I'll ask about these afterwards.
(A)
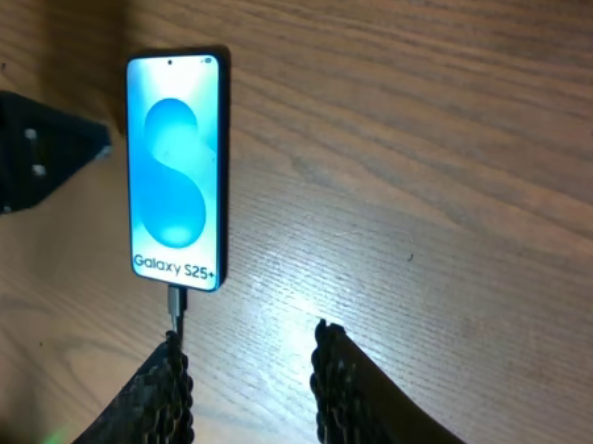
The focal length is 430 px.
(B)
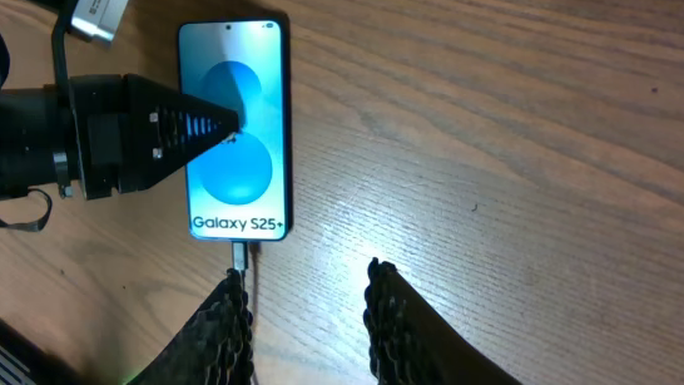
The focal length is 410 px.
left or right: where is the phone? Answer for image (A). left
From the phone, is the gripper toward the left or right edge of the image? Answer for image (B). right
